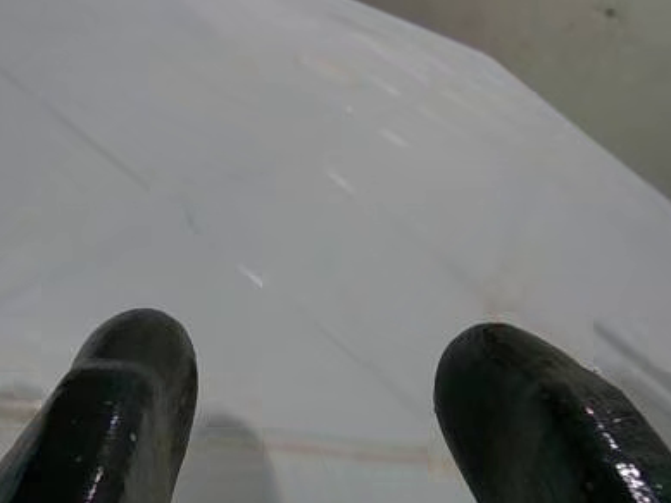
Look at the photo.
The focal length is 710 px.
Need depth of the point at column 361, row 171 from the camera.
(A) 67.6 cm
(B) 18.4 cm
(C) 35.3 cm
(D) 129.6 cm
C

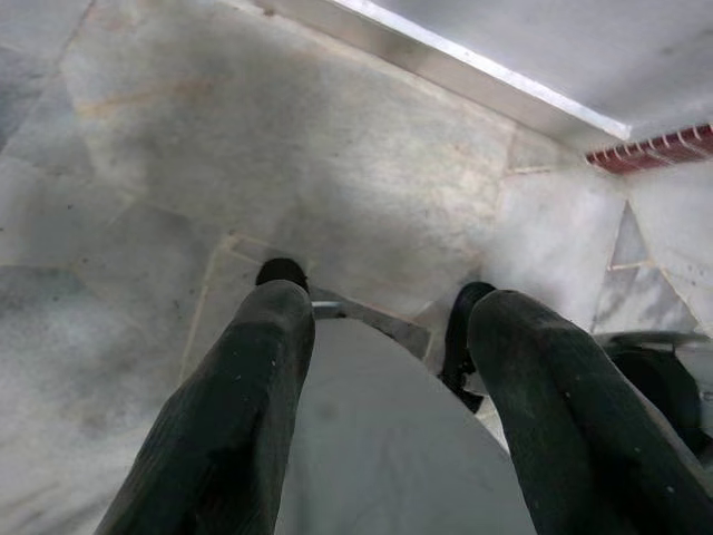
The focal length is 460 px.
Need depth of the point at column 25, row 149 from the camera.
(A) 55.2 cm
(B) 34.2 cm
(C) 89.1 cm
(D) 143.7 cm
A

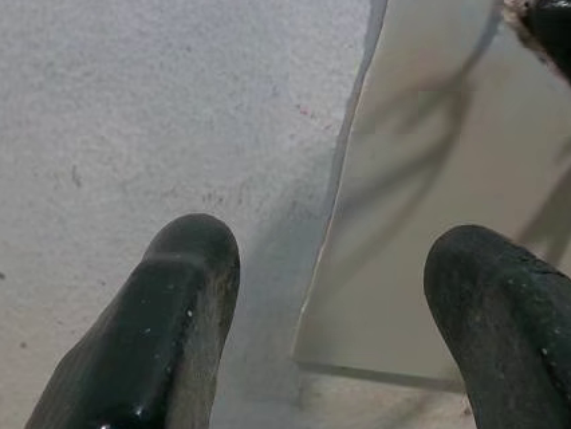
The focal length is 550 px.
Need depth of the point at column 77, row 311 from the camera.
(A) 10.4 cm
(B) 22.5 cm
B

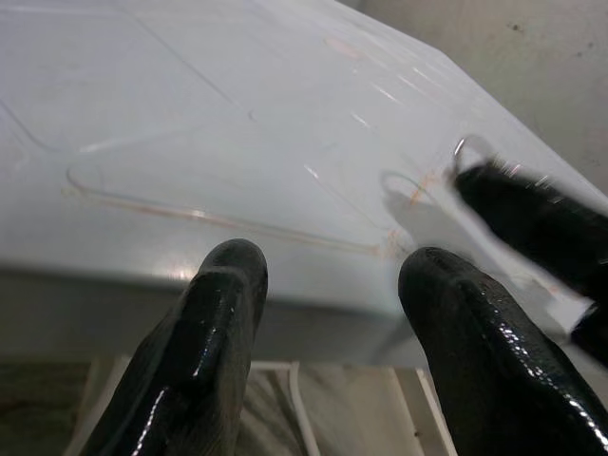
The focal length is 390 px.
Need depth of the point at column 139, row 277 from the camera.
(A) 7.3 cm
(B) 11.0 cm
B

